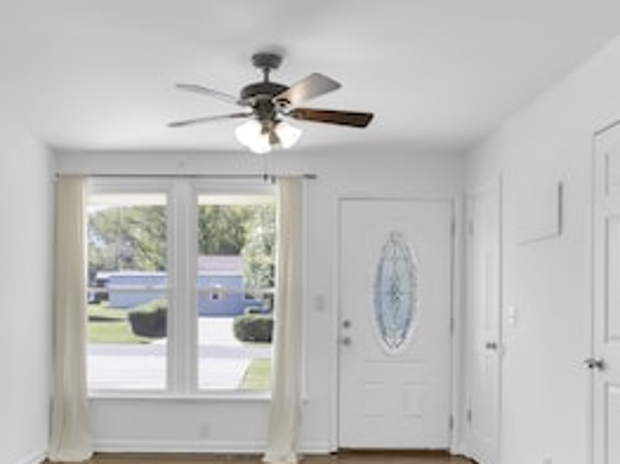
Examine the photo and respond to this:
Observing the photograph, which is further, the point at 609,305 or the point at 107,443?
the point at 107,443

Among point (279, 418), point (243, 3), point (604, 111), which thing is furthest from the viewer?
point (279, 418)

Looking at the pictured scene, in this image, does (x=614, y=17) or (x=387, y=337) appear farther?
(x=387, y=337)

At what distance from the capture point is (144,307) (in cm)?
626

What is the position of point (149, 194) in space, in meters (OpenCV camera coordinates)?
(-1.38, -0.31, 6.37)

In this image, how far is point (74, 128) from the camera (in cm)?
547

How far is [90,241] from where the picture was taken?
20.7 ft

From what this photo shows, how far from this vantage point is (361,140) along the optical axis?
5998 millimetres

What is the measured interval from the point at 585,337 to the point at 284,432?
281 cm

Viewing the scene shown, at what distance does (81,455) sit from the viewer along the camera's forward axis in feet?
19.0

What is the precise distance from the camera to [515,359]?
5.12m

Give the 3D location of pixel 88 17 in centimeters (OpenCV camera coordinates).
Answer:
(-101, -96, 346)

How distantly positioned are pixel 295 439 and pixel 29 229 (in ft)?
8.78

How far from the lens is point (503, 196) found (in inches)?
215

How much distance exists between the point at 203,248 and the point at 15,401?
2010 mm

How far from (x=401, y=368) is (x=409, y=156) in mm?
1805

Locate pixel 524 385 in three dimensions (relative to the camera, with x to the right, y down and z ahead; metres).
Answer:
(1.41, 1.02, 4.91)

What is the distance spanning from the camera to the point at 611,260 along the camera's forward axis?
3754mm

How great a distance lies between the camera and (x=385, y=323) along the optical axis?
6.37 meters

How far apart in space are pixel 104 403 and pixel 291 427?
159cm

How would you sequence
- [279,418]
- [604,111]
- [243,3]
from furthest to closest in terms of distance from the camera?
[279,418] → [604,111] → [243,3]

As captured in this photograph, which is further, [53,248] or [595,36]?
[53,248]

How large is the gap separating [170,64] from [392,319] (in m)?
3.16
